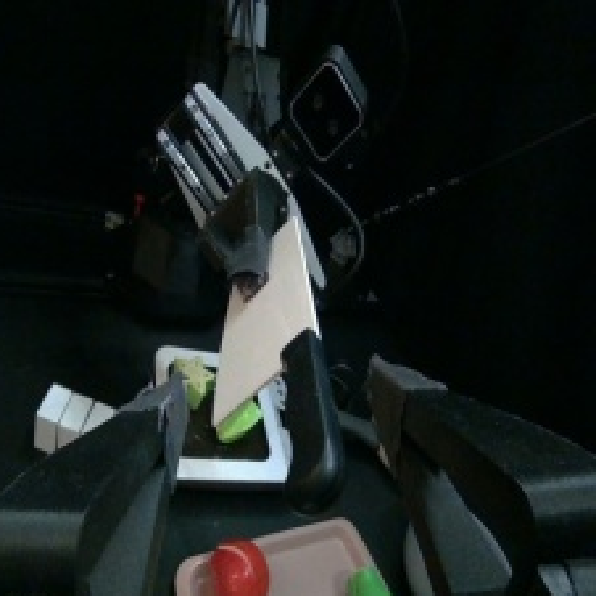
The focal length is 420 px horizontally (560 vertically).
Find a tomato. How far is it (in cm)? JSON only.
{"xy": [238, 581], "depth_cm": 33.7}
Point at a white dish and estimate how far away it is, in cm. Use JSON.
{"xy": [217, 444], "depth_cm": 42.3}
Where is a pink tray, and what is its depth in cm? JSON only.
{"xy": [288, 560], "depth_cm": 41.3}
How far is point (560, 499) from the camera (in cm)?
7.4
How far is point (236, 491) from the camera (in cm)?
43.5
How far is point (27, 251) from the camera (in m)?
0.50
